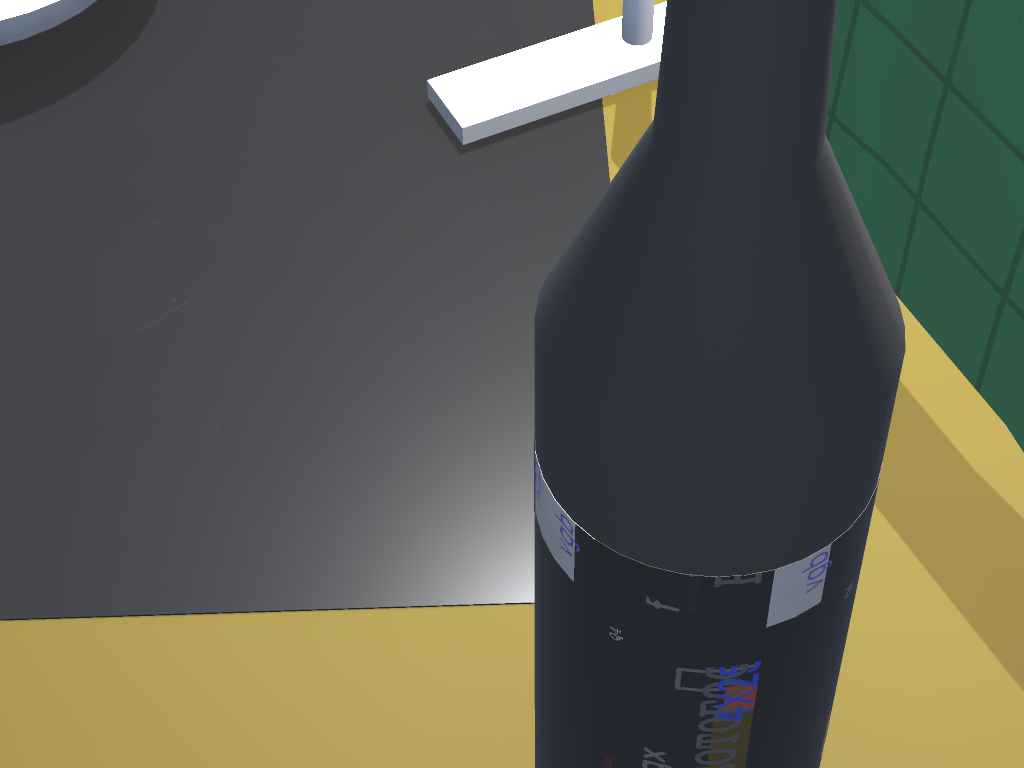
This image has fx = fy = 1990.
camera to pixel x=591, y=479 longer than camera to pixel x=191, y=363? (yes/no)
no
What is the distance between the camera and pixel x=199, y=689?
roughly 0.570 m
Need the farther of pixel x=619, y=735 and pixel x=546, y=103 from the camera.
pixel x=546, y=103
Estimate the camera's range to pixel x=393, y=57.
roughly 0.757 m
